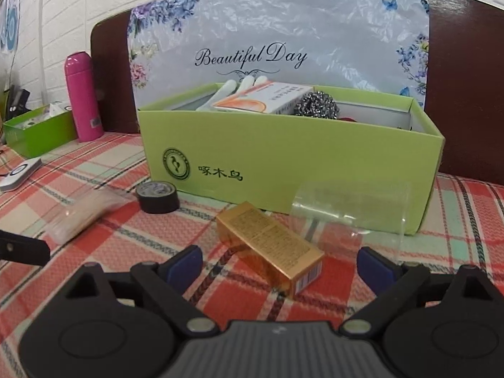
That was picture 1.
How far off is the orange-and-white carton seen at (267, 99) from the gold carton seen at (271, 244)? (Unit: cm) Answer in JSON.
{"answer_cm": 14.8}

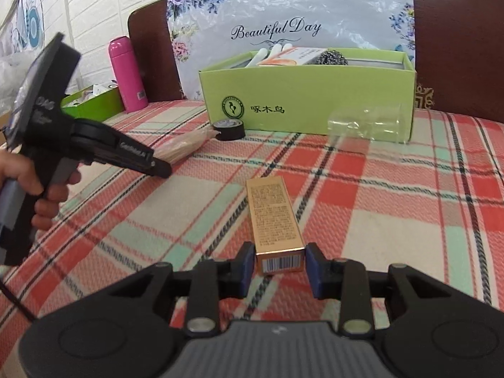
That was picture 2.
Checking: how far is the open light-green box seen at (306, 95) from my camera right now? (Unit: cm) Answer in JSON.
{"answer_cm": 29.8}

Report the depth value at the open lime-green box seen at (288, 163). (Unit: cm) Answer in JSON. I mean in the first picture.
{"answer_cm": 20.7}

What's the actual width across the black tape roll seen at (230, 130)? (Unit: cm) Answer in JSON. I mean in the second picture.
{"answer_cm": 3.5}

